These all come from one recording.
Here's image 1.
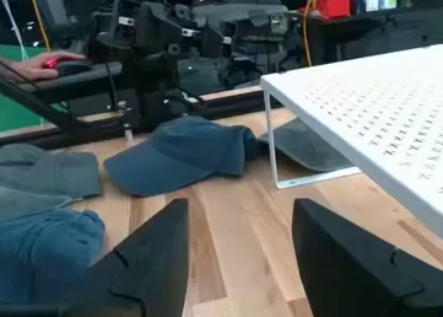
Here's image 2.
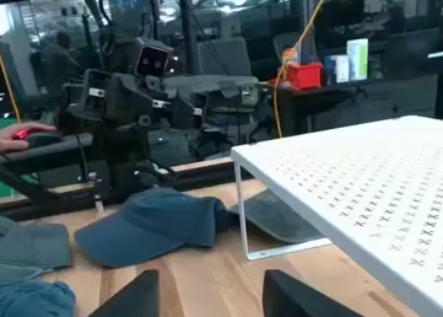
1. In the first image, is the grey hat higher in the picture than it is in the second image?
Yes.
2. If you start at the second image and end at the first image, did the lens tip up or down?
Down.
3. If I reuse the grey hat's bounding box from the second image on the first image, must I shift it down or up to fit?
Up.
